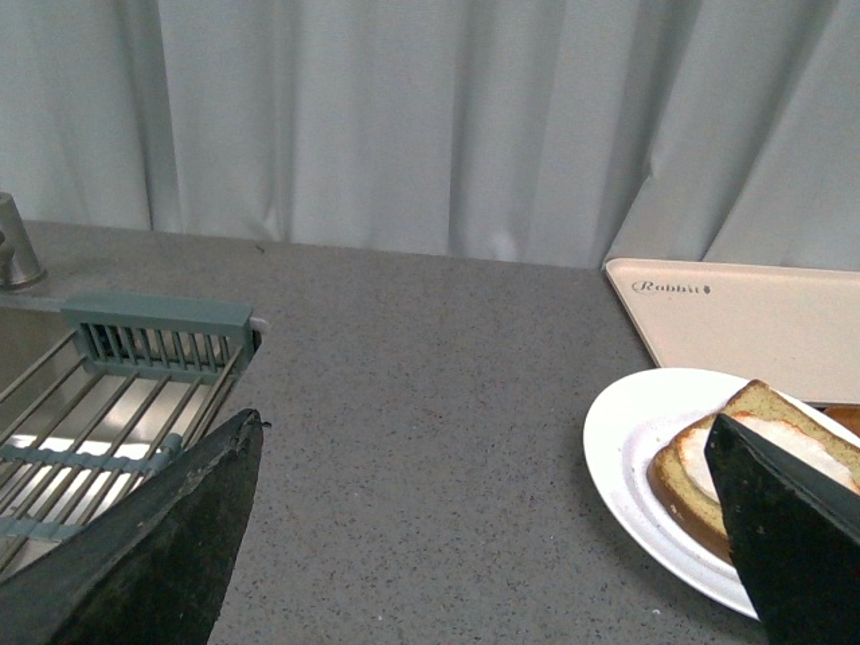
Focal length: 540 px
Sideways move to line up with the plate at (633, 445), please. Give it in centimetres. Something like 15 cm to the right.
How much up-down offset separates the plate at (633, 445) from the TCP's approach line in the tool frame? Give it in centimetres. A correction of 22 cm down.
If the hand keeps moving straight where it points, how far until the fingertips are level with the plate at (633, 445)? Give it in centimetres. About 24 cm.
